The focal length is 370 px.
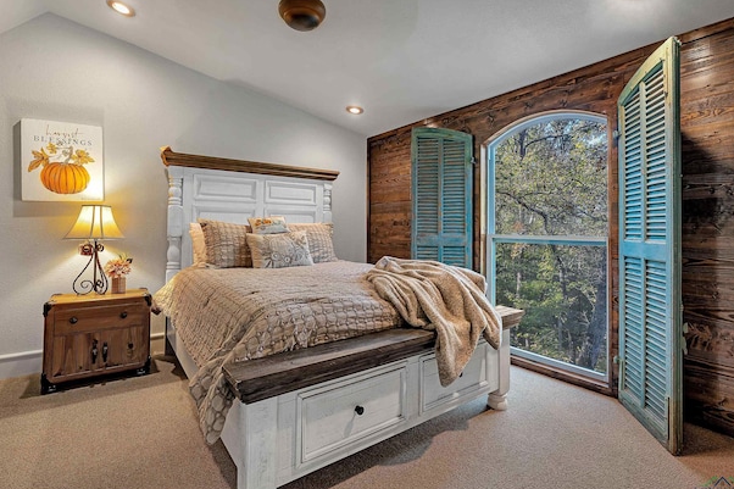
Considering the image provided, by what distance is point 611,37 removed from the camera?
2378 mm

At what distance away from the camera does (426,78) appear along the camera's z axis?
3156 millimetres

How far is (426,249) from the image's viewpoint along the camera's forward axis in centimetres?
367

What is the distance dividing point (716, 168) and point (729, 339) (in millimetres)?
972

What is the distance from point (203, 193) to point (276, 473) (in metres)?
2.66

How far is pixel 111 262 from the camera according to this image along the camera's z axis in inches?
115

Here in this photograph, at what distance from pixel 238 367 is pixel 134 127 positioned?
2802 mm

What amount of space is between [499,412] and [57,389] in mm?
2982

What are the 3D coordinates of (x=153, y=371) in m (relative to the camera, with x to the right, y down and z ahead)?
(-1.69, 1.00, 2.94)

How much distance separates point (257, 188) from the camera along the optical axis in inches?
147

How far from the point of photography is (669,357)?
1958 mm

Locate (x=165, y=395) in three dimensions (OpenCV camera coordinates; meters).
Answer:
(-1.37, 1.03, 2.54)

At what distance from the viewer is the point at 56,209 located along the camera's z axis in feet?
9.74

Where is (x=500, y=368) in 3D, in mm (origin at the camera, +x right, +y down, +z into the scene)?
(837, 780, 2376)

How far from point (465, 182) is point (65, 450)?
3.31 m

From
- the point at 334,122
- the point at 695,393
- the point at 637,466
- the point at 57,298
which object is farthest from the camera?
the point at 334,122

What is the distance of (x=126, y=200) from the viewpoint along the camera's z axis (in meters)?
3.23

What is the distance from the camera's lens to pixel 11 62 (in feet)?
9.15

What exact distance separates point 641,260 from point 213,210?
3351mm

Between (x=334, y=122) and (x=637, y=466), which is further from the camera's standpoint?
(x=334, y=122)

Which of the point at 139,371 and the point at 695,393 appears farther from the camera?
the point at 139,371

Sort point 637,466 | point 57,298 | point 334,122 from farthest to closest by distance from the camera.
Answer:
point 334,122
point 57,298
point 637,466

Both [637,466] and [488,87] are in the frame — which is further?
[488,87]
